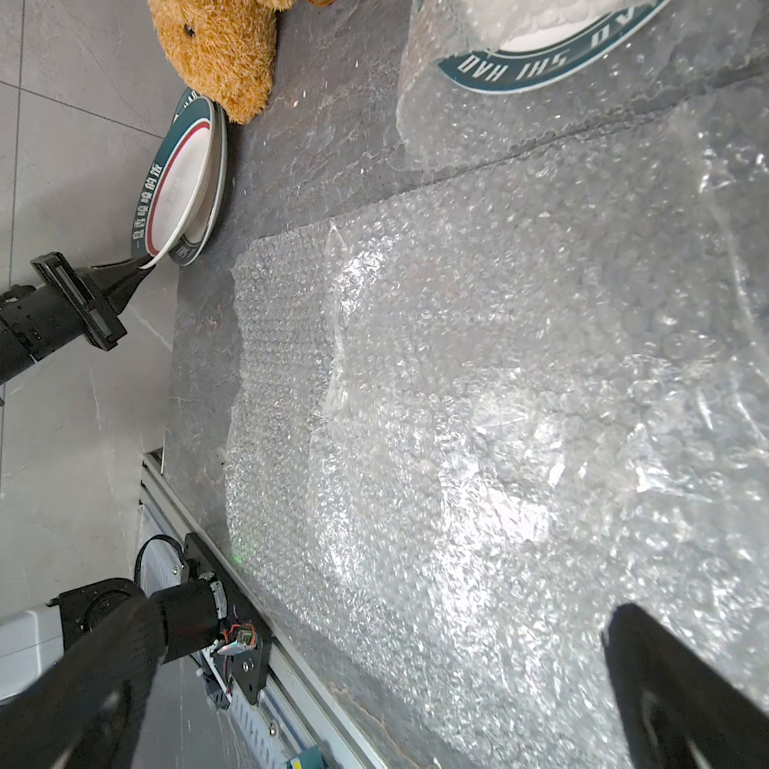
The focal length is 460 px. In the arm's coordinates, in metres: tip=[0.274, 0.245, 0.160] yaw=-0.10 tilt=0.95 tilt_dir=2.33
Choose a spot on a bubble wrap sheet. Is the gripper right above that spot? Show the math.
Bubble wrap sheet: at (668, 367)
Spot straight below the gripper: (645, 516)
Error right in the image: about 0.011 m
Error up in the image: about 0.057 m
Image right, in the arm's axes = (cos(yaw), sin(yaw)) = (cos(-0.10), sin(-0.10)) = (0.995, -0.100)
Image up, in the arm's axes = (-sin(yaw), cos(yaw)) = (0.100, 0.995)
Move = error right * image right + error up * image up = 0.011 * (0.995, -0.100) + 0.057 * (0.100, 0.995) = (0.017, 0.056) m
New position = tip + move = (0.274, 0.245) + (0.017, 0.056) = (0.291, 0.301) m
Distance to move = sqrt(0.017^2 + 0.056^2) = 0.059 m
Lined up (within 0.02 m)? 0.059 >= 0.02, so no
